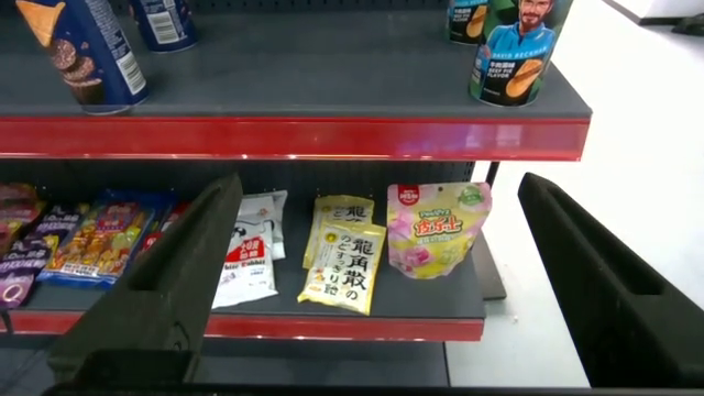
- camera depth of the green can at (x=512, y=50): 300 millimeters
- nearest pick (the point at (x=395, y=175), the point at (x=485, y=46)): the point at (x=485, y=46)
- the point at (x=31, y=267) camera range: 715 millimeters
